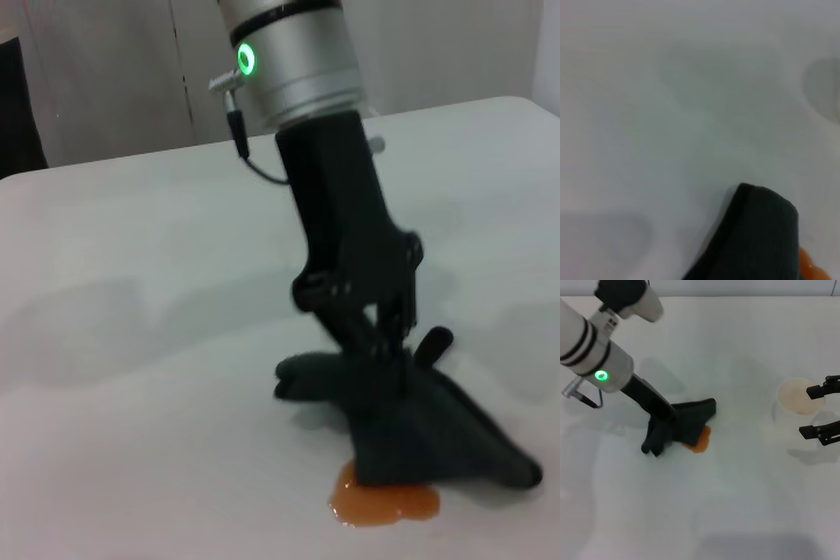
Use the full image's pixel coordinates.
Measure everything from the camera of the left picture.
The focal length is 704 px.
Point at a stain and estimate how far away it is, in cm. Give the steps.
Pixel: (385, 503)
Edge pixels: (335, 488), (430, 518)
Size in the image = √((430 - 335)² + (518 - 488)²) = 100 px
Actual size ≈ 5.0 cm
Depth = focal length × actual size / size in the image = 704 × 5.0 / 100 = 35.2 cm
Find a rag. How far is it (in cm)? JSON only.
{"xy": [430, 427], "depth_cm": 34.8}
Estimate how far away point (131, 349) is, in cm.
46.7
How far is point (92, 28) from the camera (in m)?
1.664
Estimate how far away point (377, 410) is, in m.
0.361
